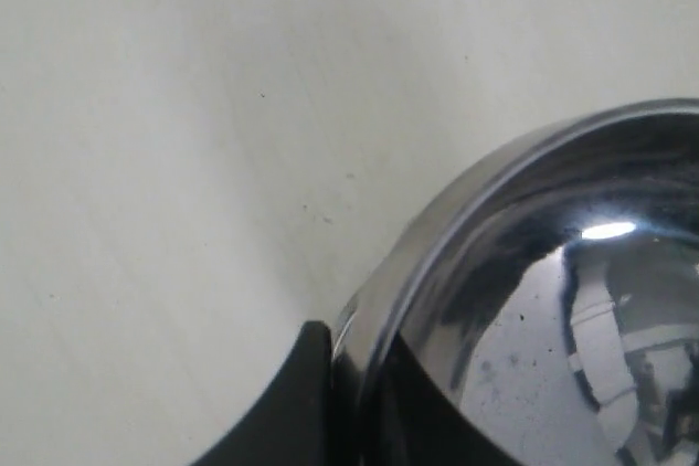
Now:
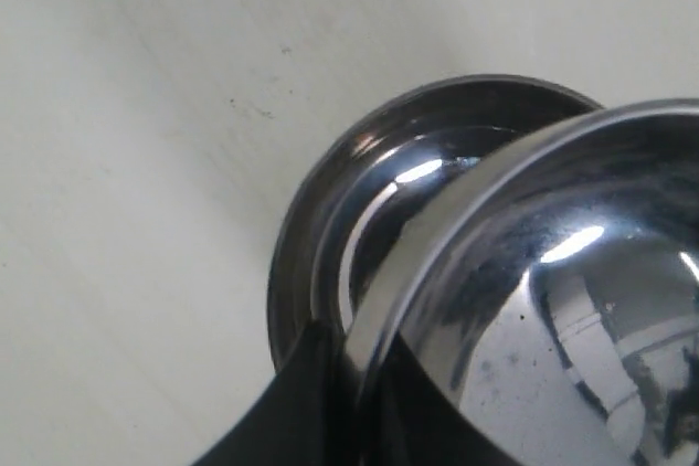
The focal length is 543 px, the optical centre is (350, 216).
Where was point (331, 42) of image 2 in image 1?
[384, 175]
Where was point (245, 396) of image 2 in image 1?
hidden
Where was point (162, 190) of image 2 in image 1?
[243, 266]
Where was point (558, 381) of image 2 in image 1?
moved
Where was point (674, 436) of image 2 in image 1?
moved
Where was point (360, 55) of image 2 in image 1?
[403, 188]
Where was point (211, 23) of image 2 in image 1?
[300, 149]
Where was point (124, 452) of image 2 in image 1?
[179, 460]
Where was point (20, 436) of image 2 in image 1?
[104, 437]
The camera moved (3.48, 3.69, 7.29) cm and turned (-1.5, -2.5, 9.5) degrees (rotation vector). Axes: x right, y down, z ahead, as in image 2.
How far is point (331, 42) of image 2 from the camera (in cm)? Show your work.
In image 1: (384, 175)
Lens distortion: small
With the camera's turn undone = (384, 175) rotated by (1.5, 2.5, -9.5) degrees = (399, 154)
Parallax in y = 154 - 42 = 112 px
Pixels from centre = 154 - 216 = -62 px
Depth = (focal length * move down - pixels from centre * move ahead) / parallax = (543 * 3.69 - (-62) * 7.29) / 112 = (2003.67 - (-451.98)) / 112 = 2455.65 / 112 = 21.9 cm
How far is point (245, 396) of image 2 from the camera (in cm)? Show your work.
In image 1: hidden, so can't triangulate
Depth by eye ~ 22.1 cm
